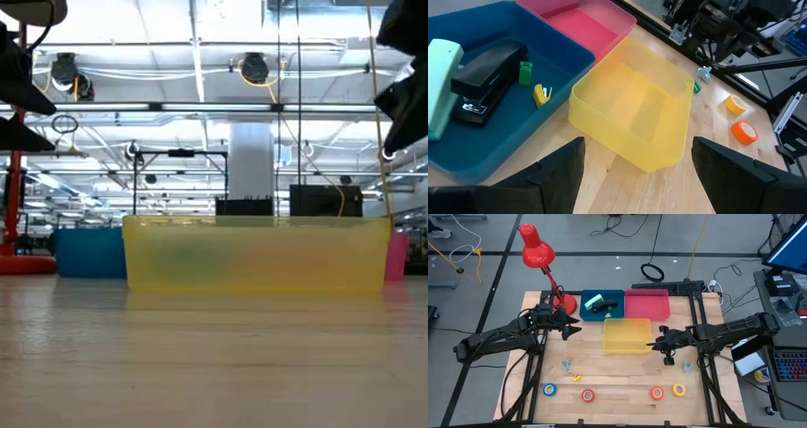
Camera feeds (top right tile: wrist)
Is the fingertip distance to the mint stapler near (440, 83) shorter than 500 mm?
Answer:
yes
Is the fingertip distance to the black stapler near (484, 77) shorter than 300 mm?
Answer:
yes
